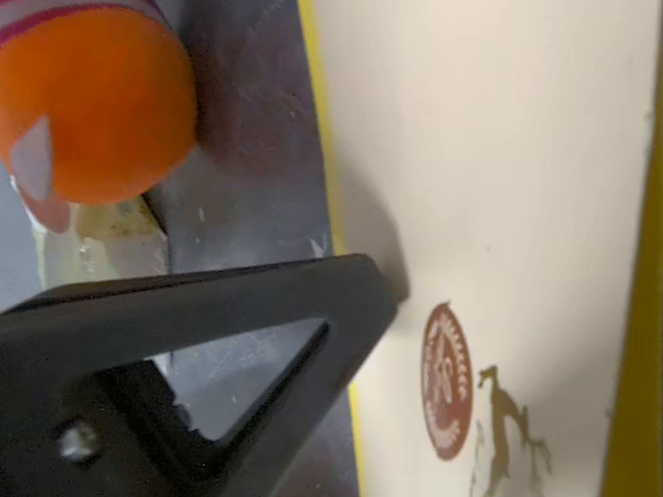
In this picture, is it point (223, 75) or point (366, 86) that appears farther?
point (223, 75)

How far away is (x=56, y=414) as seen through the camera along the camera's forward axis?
0.124 meters

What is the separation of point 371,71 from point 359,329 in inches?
2.19

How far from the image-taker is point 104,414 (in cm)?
13.4

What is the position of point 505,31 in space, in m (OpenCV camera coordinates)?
(0.029, -0.035, 0.099)

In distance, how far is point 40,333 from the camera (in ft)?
0.407

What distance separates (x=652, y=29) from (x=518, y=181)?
0.034 meters

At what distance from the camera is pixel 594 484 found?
96 millimetres

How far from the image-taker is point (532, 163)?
0.099 metres

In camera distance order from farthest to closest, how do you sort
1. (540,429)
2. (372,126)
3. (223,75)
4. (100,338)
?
(223,75) > (372,126) > (100,338) > (540,429)

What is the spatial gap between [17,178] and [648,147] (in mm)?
205

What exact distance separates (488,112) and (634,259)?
0.038 metres

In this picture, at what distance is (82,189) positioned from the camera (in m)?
0.238

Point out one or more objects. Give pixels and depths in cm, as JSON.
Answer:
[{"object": "yellow envelope", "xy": [634, 446], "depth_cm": 9.0}, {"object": "cream envelope", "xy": [500, 25], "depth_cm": 10.0}]

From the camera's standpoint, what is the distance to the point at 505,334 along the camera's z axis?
0.113m

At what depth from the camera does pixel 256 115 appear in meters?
0.216

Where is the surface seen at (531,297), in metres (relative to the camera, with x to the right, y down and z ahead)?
(0.036, 0.008, 0.105)

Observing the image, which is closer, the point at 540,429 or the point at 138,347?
the point at 540,429
